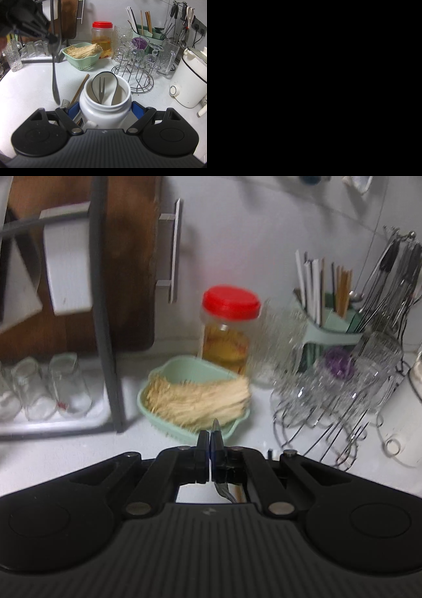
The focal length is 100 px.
The 3D distance between pixel (70, 32) and the two-pronged steel fork at (101, 95) comes to 37.5cm.
Looking through the camera, the two-pronged steel fork at (101, 95) is about 14.7cm away.
The distance between the camera and pixel (108, 49) comes out to 43.7cm.
Pixel (149, 94) lies at a distance from the speckled white tabletop at (32, 88) of about 40.9cm.
